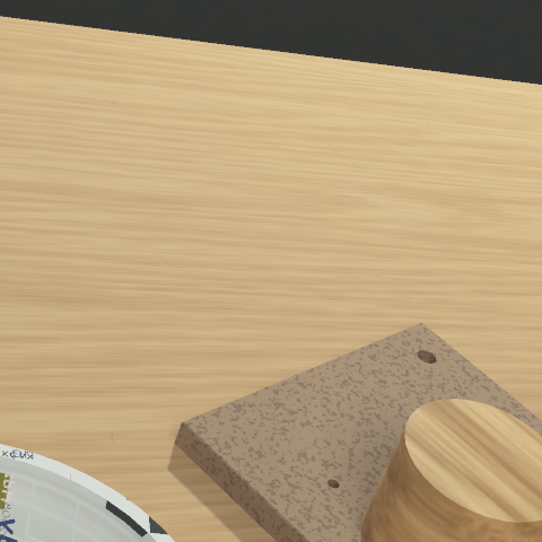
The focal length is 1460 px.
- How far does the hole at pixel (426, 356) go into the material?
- 4 mm
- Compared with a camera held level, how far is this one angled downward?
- 33 degrees
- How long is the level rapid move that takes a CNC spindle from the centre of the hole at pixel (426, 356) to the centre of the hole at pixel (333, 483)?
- 93 mm
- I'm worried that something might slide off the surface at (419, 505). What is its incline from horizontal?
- 90 degrees
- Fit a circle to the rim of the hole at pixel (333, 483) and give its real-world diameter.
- 4 mm
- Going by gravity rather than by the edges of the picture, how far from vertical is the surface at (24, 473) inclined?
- 24 degrees
